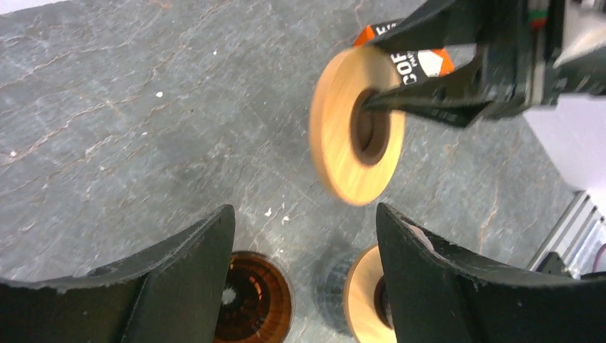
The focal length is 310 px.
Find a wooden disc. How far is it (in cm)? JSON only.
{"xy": [356, 137], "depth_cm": 22.5}
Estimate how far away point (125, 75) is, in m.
0.375
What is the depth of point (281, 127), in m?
0.440
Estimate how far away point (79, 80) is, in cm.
35.4
